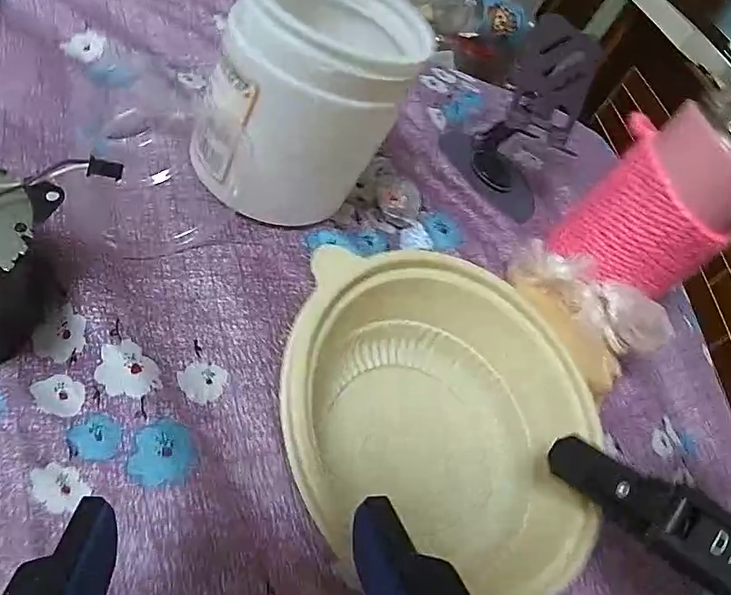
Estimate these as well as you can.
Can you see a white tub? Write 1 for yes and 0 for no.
1
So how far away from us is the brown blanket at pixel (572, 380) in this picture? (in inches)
brown blanket not visible
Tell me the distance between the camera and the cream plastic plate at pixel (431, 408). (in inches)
roughly 9.6 inches
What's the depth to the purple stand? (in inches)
roughly 13.4 inches
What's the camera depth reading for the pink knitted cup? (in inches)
roughly 10.8 inches
